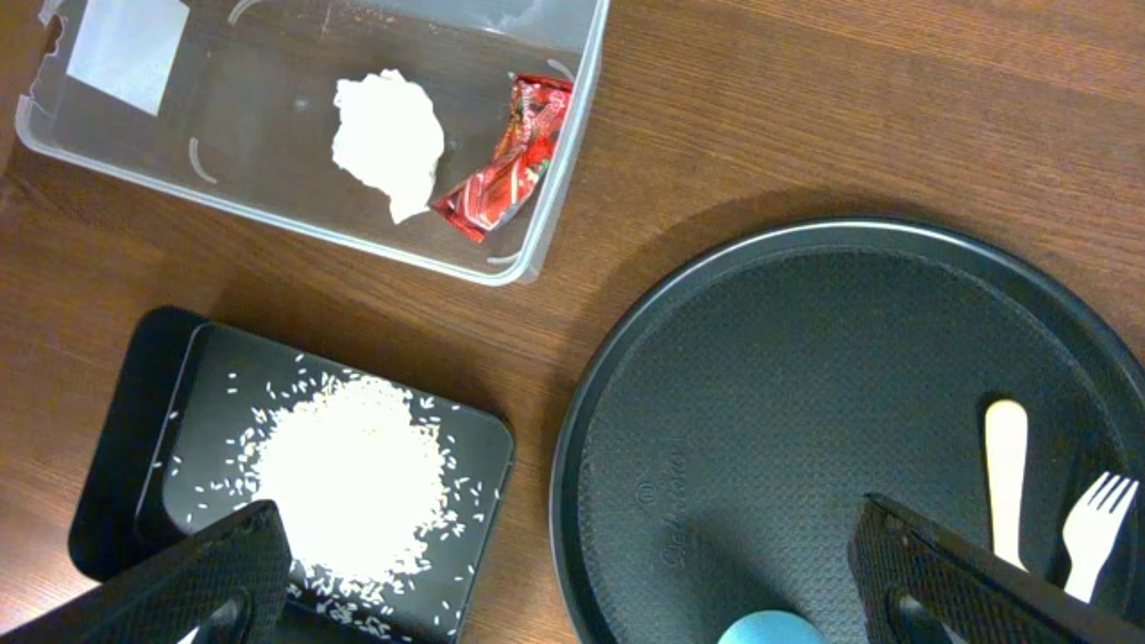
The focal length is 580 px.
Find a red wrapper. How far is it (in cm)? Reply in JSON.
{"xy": [483, 203], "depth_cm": 37.6}
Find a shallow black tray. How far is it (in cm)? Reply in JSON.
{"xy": [797, 376], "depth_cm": 37.2}
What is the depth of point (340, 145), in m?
0.391
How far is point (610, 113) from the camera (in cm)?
40.2
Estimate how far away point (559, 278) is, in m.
0.398
